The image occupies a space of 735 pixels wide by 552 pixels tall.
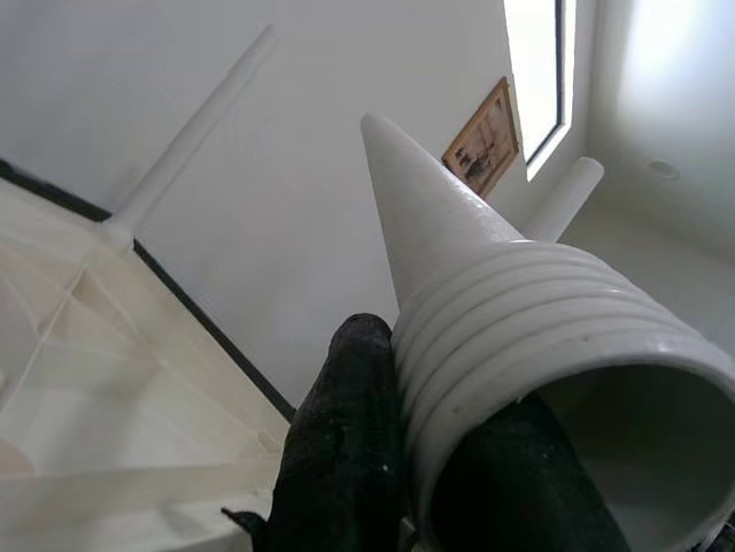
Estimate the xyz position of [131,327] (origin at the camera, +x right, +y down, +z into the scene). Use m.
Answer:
(-0.214, 0.043, 0.415)

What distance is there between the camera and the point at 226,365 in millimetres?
486

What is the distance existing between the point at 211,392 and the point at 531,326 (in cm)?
40.8

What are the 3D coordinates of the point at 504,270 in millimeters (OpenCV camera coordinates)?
(19, -1, 67)

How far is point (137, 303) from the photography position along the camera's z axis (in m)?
0.471

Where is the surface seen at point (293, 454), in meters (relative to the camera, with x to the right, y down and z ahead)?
(-0.011, 0.024, 0.063)

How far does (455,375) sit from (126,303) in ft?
1.527

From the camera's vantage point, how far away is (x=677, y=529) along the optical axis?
2.63 inches

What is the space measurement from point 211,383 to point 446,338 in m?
0.412

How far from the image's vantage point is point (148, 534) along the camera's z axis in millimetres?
233

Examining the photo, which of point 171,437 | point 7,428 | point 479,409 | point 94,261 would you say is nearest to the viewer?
point 479,409

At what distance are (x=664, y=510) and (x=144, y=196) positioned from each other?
64.3 cm

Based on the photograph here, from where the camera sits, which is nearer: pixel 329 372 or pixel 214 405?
pixel 329 372

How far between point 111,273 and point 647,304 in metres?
0.537

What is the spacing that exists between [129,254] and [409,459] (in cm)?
61.1

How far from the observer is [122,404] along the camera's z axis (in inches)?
12.39

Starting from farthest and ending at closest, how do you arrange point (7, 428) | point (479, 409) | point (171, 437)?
point (171, 437), point (7, 428), point (479, 409)

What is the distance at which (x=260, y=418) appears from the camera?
0.436 meters

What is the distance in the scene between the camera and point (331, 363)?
2.78 inches

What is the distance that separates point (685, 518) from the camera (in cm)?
6.7

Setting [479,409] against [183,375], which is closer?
[479,409]

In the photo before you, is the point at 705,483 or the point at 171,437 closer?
the point at 705,483

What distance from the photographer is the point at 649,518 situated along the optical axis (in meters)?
0.070
